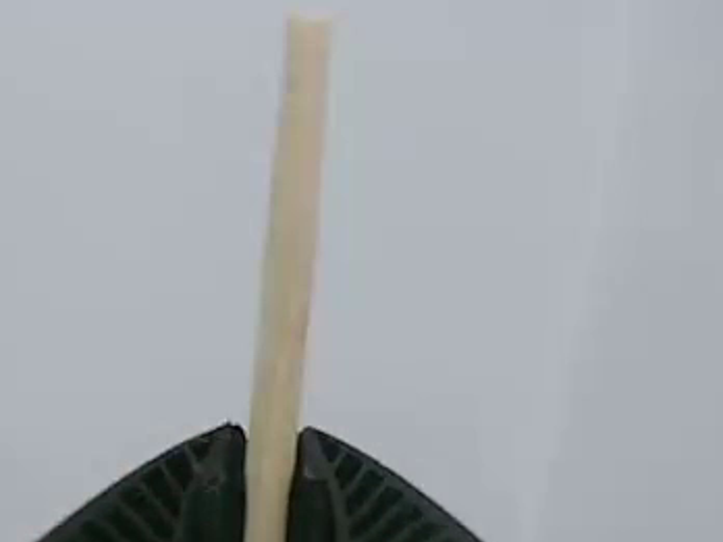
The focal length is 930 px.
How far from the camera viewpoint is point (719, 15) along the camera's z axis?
55.0 centimetres

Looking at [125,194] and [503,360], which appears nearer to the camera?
[125,194]

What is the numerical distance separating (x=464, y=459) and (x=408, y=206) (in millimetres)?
174

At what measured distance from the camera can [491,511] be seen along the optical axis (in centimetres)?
62.3

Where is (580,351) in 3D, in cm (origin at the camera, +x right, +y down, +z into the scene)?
(14.1, 5.2, 60.7)

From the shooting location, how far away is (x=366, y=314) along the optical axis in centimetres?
54.4

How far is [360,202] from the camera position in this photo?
52.7 cm

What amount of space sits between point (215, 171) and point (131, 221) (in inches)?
1.97

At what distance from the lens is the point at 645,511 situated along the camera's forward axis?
0.56m

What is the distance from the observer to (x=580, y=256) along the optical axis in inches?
23.93

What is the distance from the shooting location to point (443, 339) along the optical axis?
1.887ft

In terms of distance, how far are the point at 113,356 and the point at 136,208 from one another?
0.253 ft

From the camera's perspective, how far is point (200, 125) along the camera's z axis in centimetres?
47.7

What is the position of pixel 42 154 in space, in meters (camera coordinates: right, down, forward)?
(-0.153, -0.056, 0.446)

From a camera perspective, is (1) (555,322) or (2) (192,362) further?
(1) (555,322)

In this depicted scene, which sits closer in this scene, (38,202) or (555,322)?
(38,202)

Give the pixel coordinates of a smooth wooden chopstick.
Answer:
[293,239]

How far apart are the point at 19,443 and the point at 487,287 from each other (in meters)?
0.28
